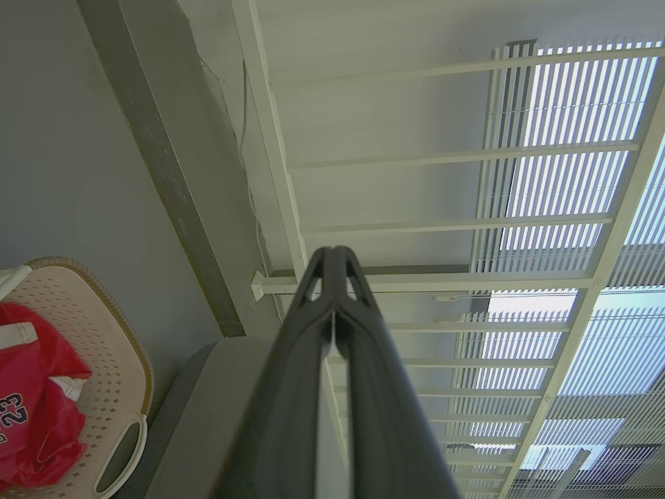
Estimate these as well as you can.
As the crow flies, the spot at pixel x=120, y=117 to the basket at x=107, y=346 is 42.2 cm.
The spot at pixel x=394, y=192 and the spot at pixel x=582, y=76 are 53.8 cm apart.
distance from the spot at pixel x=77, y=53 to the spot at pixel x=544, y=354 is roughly 149.0 cm
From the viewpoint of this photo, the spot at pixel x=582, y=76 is 77.7 cm away.
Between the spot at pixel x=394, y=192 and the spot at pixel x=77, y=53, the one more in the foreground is the spot at pixel x=77, y=53.
